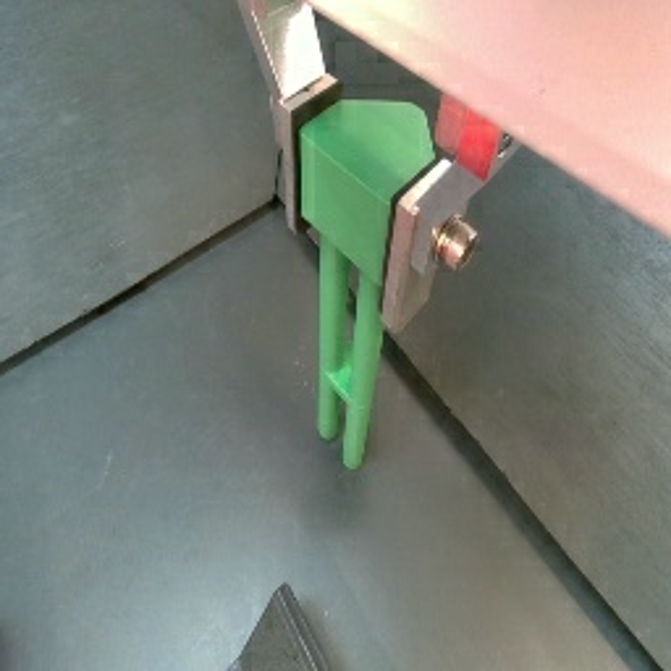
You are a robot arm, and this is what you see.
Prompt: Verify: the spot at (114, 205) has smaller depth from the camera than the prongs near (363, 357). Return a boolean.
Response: False

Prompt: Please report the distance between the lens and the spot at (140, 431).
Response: Approximately 25.1 cm

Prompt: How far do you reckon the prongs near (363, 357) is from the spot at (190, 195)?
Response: Approximately 20.6 cm

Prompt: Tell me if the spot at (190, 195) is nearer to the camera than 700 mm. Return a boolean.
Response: True

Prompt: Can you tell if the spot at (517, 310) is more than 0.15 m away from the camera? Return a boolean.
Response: True

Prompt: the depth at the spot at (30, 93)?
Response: Approximately 26.5 cm

